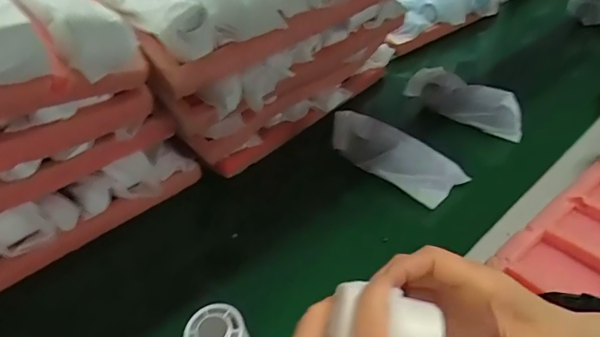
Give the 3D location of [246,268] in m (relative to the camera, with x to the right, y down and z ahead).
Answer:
(-0.086, 0.162, 0.734)

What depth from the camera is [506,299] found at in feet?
0.885

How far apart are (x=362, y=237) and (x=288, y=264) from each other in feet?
0.449

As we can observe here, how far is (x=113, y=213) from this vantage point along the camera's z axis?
582mm

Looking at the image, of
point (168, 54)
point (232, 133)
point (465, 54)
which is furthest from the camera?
point (465, 54)

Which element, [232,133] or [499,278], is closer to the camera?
[499,278]

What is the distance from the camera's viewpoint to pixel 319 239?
0.725 meters

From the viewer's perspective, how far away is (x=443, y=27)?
3.788 feet

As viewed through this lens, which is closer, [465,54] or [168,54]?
[168,54]

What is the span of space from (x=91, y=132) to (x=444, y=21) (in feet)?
3.034

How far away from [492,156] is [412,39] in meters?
0.407

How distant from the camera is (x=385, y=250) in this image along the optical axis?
669 millimetres

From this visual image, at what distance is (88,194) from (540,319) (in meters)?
0.513

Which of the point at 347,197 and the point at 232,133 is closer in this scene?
the point at 232,133

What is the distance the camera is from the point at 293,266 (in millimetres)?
738

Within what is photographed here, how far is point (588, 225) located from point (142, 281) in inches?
24.53

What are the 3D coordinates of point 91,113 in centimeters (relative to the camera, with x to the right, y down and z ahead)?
(-23.0, -6.1, 50.1)

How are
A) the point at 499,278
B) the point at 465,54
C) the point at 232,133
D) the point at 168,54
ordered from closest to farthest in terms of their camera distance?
the point at 499,278, the point at 168,54, the point at 232,133, the point at 465,54

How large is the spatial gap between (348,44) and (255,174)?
261 millimetres

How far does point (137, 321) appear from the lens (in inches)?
27.54

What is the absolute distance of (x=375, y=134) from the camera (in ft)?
2.117

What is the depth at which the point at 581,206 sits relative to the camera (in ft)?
1.891

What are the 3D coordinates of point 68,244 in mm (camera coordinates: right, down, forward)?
(-282, 93, 553)
